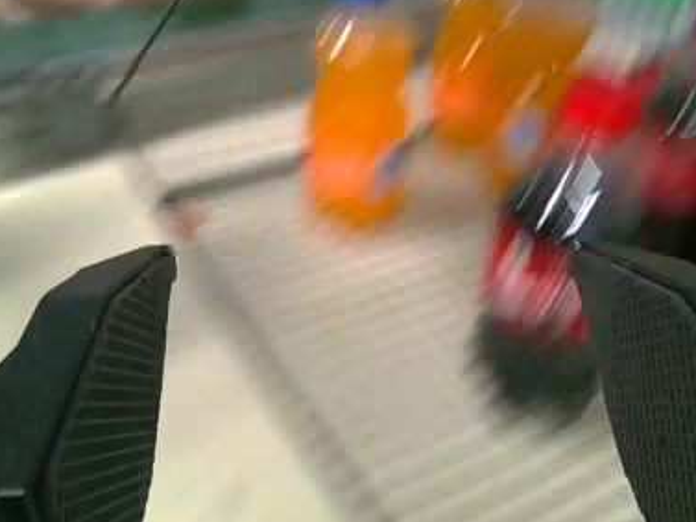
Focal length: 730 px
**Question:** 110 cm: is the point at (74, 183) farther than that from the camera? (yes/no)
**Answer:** No.

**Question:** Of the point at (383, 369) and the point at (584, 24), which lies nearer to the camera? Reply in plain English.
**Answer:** The point at (383, 369) is closer.

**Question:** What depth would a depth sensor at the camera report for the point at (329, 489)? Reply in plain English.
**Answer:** The point at (329, 489) sits about 31.1 cm away.

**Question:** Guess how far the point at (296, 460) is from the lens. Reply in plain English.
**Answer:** 32.0 cm.

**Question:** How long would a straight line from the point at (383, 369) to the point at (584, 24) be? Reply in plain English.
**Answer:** I get 23.3 cm.

